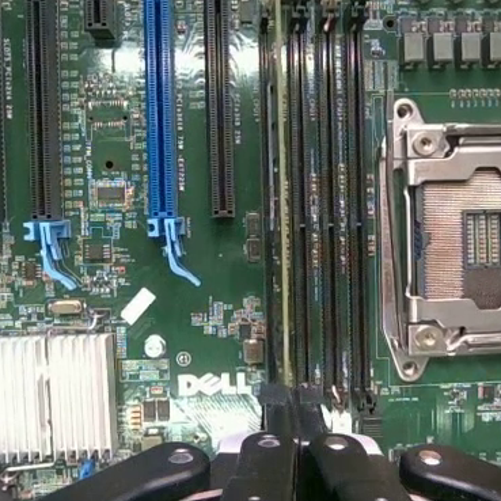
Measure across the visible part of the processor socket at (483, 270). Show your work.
Physical span ≈ 8.3 cm
Edges: (479, 124), (486, 353)
Span in the image = √((486 - 479)² + (353 - 124)²) = 229 px
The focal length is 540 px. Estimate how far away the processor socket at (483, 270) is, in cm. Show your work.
Distance from the camera = focal length · physical span / span in the image = 540 · 8.3 / 229 = 19.6 cm
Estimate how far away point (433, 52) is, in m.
0.190
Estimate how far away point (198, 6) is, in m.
0.192
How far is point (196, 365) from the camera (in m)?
0.194
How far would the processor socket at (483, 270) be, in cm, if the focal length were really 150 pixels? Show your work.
Distance from the camera = focal length · physical span / span in the image = 150 · 8.3 / 229 = 5.4 cm
